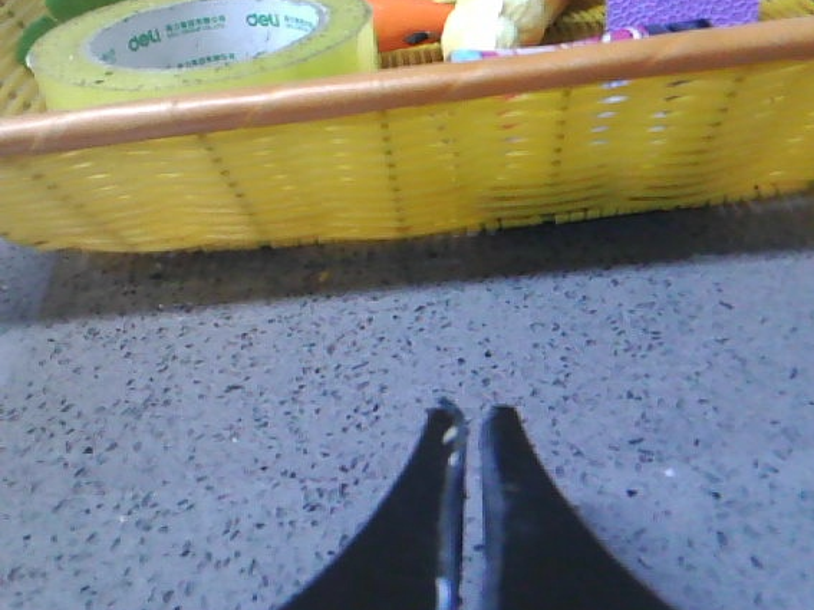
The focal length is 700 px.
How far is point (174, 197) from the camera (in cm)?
19.4
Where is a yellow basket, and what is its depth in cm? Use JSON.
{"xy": [796, 101], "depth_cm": 17.9}
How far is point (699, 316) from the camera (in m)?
0.197
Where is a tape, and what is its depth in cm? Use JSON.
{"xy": [195, 38], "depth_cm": 27.9}
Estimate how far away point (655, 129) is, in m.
0.185
